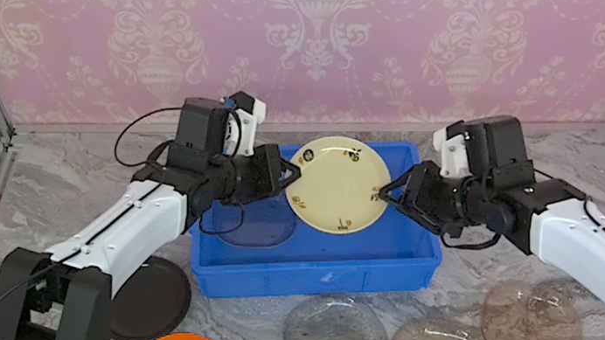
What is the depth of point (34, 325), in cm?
55.6
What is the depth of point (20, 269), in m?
0.537
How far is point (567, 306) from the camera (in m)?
0.988
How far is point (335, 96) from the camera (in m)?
1.214
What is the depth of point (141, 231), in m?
0.633
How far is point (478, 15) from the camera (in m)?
1.081
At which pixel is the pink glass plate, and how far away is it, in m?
(527, 327), 0.976 m
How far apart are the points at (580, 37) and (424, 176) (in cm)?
51.1
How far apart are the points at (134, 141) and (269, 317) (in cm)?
45.0
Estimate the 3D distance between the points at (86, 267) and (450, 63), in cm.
82.5
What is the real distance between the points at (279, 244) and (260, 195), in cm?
21.9
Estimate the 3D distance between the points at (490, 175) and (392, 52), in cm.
47.6
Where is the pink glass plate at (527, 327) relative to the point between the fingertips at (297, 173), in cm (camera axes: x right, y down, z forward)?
34.6, 23.0, 3.4
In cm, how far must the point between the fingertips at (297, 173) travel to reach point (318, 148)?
4.9
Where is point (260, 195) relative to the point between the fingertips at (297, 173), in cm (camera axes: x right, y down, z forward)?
-5.1, 3.1, -9.0
